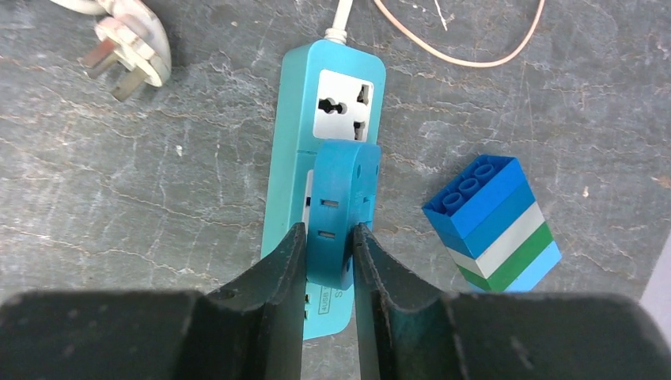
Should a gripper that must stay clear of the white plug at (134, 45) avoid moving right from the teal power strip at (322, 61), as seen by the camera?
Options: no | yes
no
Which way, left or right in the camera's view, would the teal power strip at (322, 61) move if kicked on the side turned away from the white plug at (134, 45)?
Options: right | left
left
